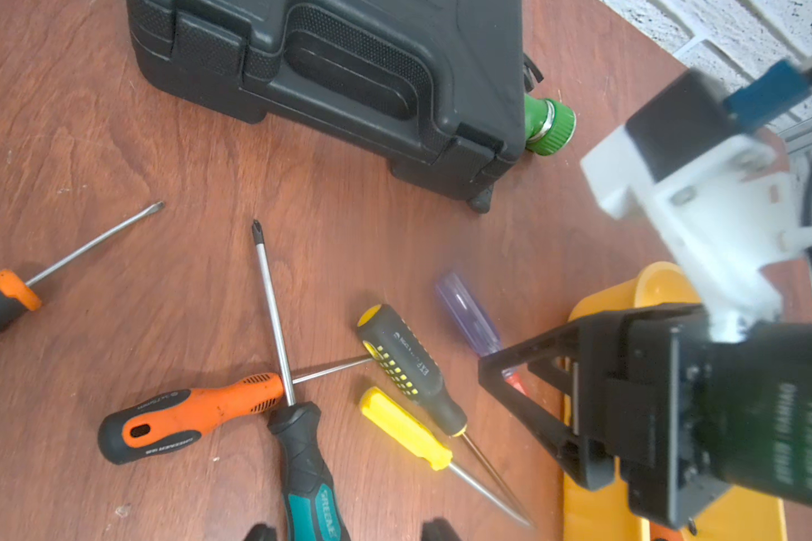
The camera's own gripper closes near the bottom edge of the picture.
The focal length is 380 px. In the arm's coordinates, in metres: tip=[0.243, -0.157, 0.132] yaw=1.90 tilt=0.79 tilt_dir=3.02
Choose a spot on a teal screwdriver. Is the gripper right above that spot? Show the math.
Teal screwdriver: at (309, 473)
Spot straight below the gripper: (262, 469)
Offset right in the image ≈ 0.019 m
Offset up in the image ≈ 0.000 m
Image right, in the arm's axes = (cos(yaw), sin(yaw)) = (cos(1.90), sin(1.90)) = (-0.323, 0.946)
Image up, in the arm's axes = (-sin(yaw), cos(yaw)) = (-0.946, -0.323)
Move = offset right × image right + offset up × image up = 0.019 × (-0.323, 0.946) + 0.000 × (-0.946, -0.323) = (-0.006, 0.018) m
Goal = tip + move = (0.243, -0.157) + (-0.006, 0.018) = (0.237, -0.139) m
Distance to move = √((-0.006)² + 0.018²) = 0.019 m
Lined up (within 0.02 m)? 0.019 < 0.02, so yes
